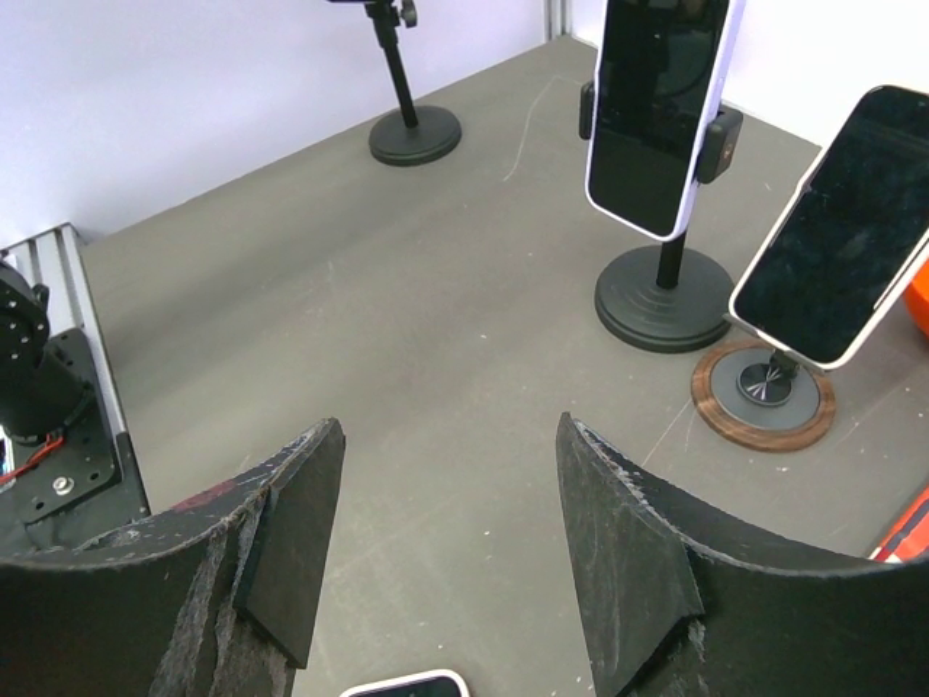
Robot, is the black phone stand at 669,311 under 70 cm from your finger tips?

yes

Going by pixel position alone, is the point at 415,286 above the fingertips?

yes

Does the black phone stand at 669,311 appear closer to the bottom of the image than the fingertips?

no

